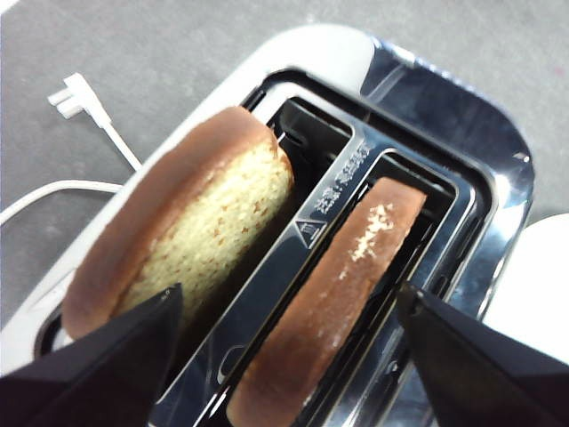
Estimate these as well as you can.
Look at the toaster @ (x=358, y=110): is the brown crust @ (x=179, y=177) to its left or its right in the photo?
left
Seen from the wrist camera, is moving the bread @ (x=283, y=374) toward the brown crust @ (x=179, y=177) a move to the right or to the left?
left
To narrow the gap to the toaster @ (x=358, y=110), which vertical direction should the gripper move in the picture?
up
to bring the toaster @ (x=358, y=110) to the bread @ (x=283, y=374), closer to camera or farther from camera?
closer
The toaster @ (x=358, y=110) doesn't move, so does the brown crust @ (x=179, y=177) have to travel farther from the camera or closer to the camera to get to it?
farther
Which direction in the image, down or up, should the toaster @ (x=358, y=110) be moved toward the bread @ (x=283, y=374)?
down
